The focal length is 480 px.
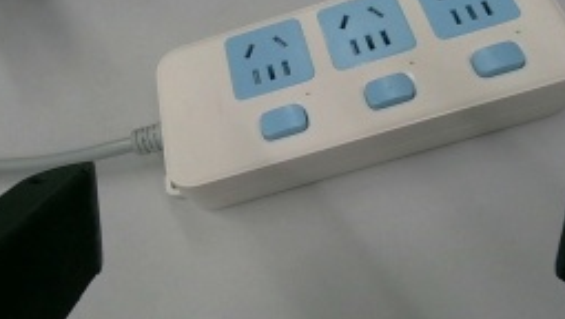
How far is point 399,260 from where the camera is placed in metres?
0.185

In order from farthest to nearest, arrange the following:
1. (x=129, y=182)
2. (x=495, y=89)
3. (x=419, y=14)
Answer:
(x=129, y=182) → (x=419, y=14) → (x=495, y=89)

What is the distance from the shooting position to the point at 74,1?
0.291 metres

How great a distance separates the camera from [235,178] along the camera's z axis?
185mm

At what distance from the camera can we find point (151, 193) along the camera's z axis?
22.0cm

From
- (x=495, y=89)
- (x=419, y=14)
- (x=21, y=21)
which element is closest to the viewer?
(x=495, y=89)

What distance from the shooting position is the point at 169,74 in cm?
21.0

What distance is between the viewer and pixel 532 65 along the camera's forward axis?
17.7 cm

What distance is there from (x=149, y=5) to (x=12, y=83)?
0.294ft

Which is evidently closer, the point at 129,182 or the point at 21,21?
the point at 129,182

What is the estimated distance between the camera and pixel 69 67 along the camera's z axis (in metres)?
0.266

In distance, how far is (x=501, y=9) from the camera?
0.189m

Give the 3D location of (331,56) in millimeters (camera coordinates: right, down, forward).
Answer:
(20, -42, 196)

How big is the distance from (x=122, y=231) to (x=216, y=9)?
128mm

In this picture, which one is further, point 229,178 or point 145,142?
point 145,142

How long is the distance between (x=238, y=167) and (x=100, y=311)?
8.6cm

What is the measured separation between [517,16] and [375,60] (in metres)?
0.057

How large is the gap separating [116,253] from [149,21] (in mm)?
133

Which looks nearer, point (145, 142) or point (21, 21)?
point (145, 142)

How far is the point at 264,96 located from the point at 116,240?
0.304 feet

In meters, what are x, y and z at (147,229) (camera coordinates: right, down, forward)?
(-0.060, 0.031, 0.213)

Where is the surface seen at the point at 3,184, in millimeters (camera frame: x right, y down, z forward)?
(-140, 13, 240)

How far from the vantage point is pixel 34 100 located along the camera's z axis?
0.858ft
